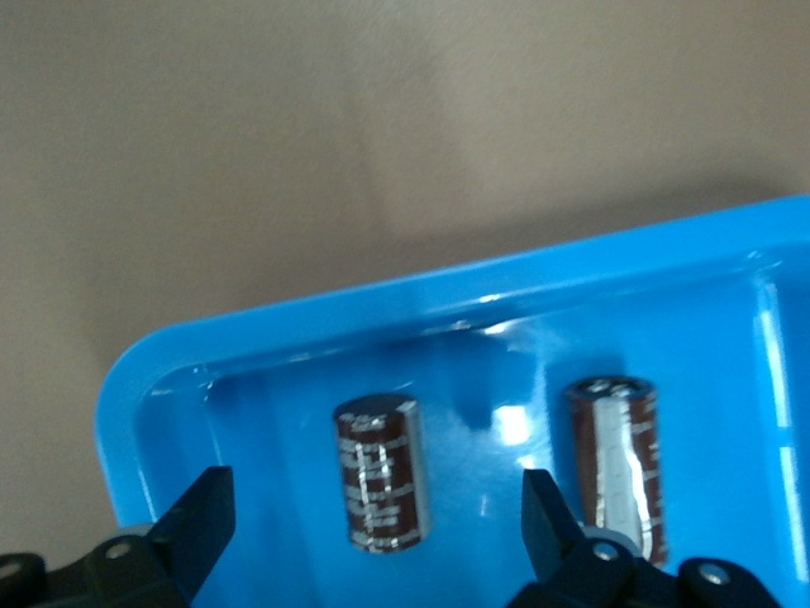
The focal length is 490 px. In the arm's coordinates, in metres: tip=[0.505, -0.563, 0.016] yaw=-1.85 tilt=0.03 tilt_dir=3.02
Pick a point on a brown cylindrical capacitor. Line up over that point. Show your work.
Brown cylindrical capacitor: at (377, 424)
Going straight down, the gripper lands at: (378, 495)
Error right in the picture ≈ 0.001 m
Error up in the picture ≈ 0.027 m
Picture right, in the arm's axes = (cos(yaw), sin(yaw)) = (cos(-1.85), sin(-1.85)) = (-0.276, -0.961)
Picture up, in the arm's axes = (-sin(yaw), cos(yaw)) = (0.961, -0.276)
Move = error right * picture right + error up * picture up = 0.001 * (-0.276, -0.961) + 0.027 * (0.961, -0.276) = (0.026, -0.008) m
Goal = tip + move = (0.505, -0.563) + (0.026, -0.008) = (0.531, -0.571) m
Length of the move = sqrt(0.026^2 + (-0.008)^2) = 0.027 m
Already lined up (within 0.02 m)? 0.027 >= 0.02, so no
